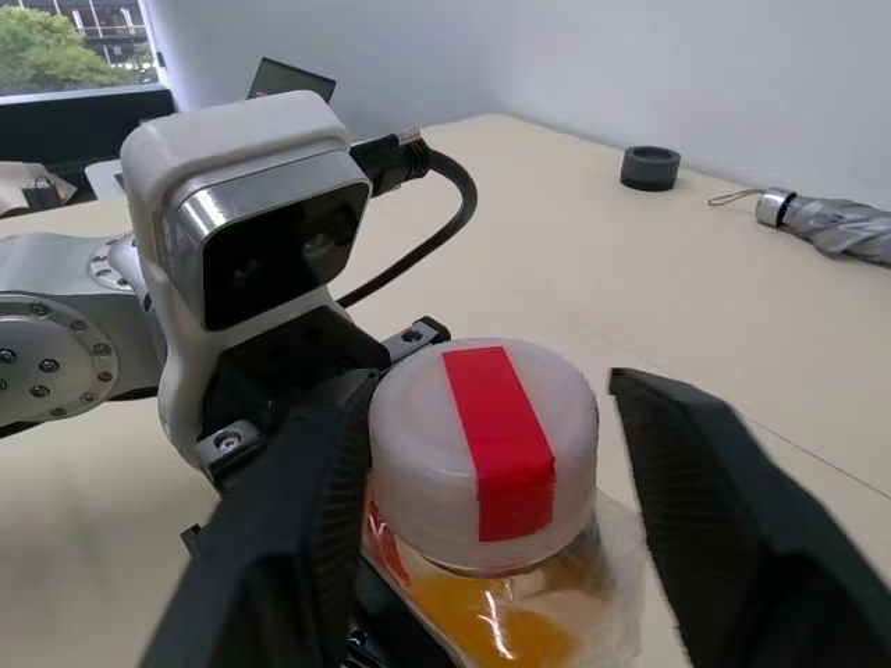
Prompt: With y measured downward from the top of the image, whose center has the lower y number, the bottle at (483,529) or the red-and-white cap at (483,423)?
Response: the red-and-white cap

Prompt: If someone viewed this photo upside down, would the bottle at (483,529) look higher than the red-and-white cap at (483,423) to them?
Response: yes

